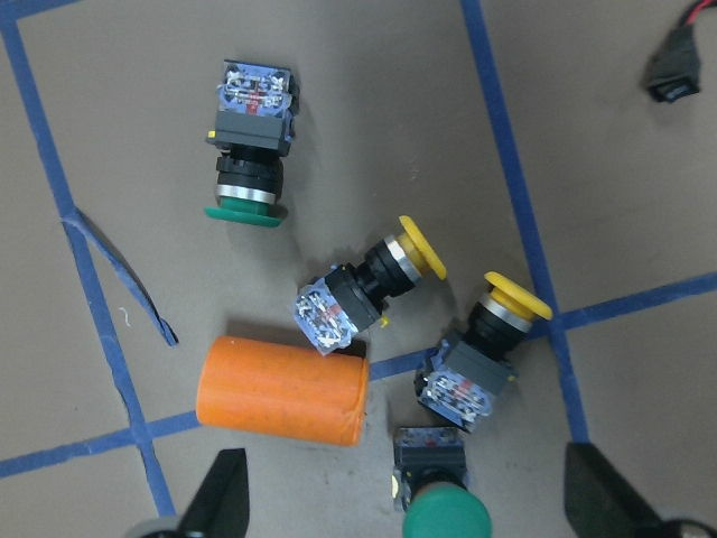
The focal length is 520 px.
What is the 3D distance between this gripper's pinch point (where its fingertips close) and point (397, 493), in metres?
0.12

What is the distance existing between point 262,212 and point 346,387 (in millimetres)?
95

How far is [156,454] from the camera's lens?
297 mm

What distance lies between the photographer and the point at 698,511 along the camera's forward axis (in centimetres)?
30.0

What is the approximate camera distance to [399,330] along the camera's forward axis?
0.29 metres

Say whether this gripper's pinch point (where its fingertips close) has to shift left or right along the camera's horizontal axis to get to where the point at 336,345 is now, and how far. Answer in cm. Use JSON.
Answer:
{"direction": "left", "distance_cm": 2.5}

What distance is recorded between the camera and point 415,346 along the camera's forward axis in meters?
0.29

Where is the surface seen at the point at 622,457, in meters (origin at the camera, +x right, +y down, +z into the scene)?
(0.149, 0.107, 0.297)

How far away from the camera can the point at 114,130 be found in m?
0.28

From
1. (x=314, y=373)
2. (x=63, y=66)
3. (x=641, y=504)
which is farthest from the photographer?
(x=63, y=66)

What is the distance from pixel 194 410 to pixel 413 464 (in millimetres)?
127

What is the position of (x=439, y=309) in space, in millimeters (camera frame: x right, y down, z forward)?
(43, 21, 288)

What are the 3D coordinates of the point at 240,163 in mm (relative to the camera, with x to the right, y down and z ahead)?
(-58, -52, 248)

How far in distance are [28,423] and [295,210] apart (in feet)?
0.64

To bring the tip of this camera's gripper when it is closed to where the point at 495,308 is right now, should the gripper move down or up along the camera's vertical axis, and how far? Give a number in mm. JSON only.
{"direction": "up", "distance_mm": 39}

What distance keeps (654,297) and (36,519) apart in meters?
0.38

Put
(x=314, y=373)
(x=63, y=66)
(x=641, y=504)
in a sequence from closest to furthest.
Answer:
(x=641, y=504) < (x=314, y=373) < (x=63, y=66)

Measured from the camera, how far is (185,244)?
0.932 ft

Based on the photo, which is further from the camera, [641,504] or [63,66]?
[63,66]

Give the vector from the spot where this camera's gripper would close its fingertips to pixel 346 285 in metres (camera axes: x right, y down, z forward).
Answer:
(-0.020, -0.051, 0.096)

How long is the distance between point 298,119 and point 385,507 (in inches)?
8.81

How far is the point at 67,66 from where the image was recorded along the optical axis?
27.3cm

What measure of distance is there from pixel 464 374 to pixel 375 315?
5.4 cm

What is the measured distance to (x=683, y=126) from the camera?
27.6 centimetres

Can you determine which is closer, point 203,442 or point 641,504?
point 641,504

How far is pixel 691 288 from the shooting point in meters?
0.29

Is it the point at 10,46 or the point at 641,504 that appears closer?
the point at 641,504
